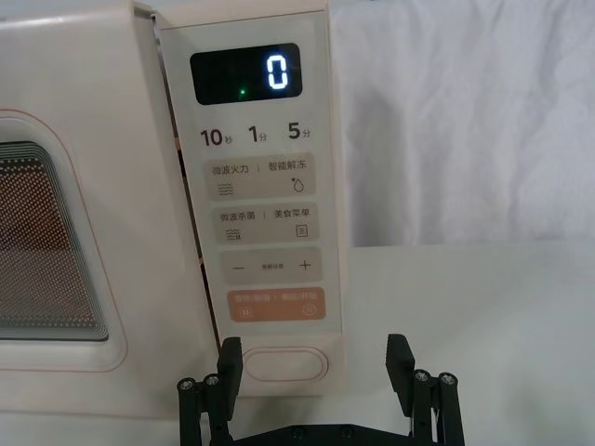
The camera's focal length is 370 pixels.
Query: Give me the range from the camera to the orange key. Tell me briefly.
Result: Around 22.2cm.
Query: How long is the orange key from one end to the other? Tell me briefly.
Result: About 5.9cm, I think.
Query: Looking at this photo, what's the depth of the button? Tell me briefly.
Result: 23.9cm, roughly.
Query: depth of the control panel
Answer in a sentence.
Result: It's roughly 19.1cm from the lens.
